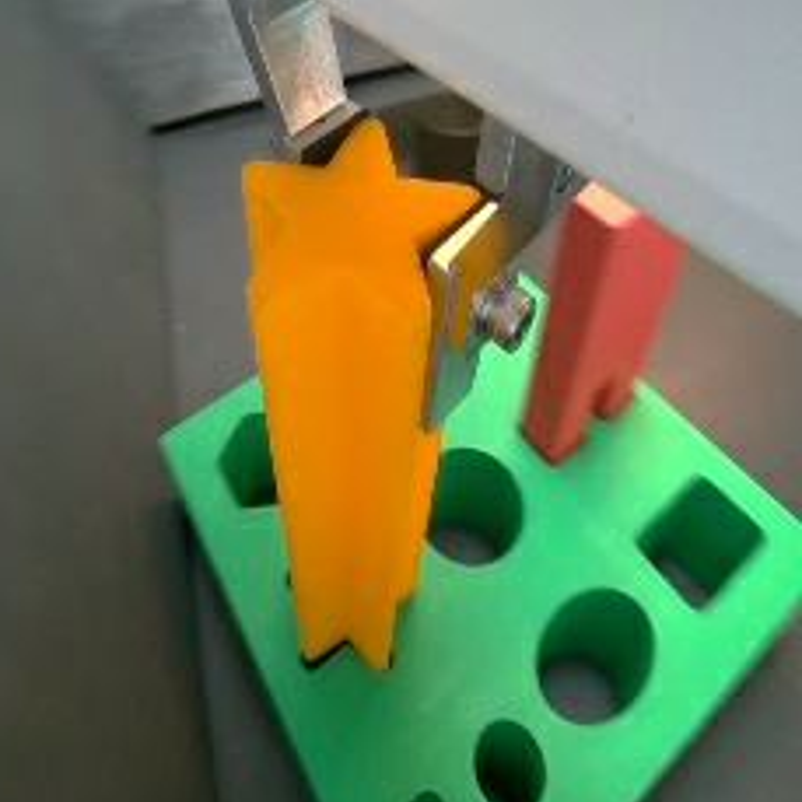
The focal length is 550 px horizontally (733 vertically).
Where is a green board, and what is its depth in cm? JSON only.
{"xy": [492, 674], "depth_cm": 22.4}
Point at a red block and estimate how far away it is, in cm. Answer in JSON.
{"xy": [618, 267], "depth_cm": 21.3}
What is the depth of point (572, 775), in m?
0.203
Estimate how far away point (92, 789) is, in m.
0.209
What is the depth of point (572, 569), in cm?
24.5
